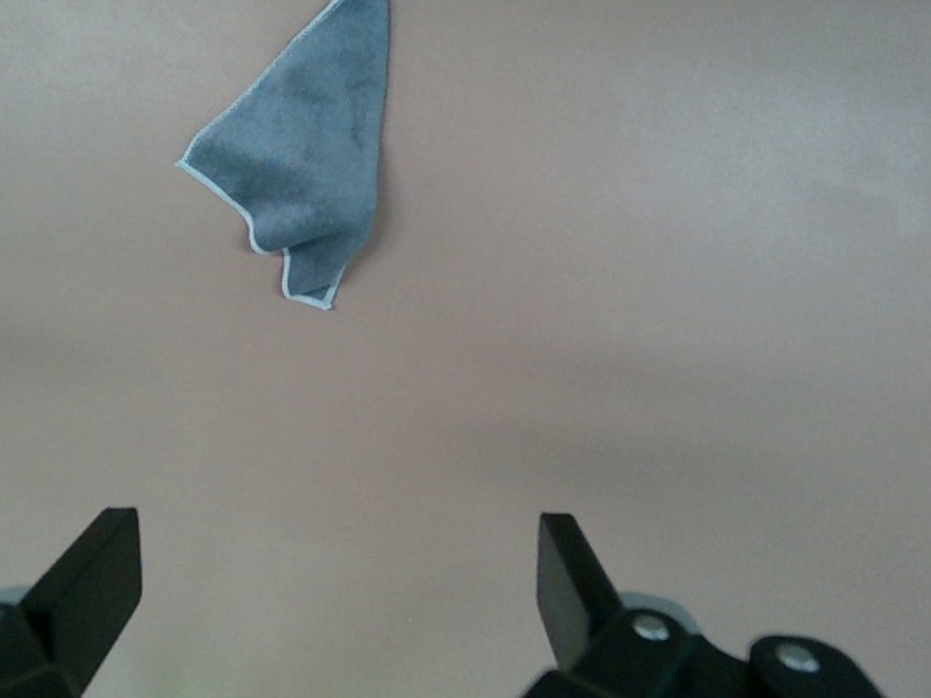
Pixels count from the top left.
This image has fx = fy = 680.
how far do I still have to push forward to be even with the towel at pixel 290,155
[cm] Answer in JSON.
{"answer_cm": 39.9}
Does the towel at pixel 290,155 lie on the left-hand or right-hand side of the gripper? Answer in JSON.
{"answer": "left"}
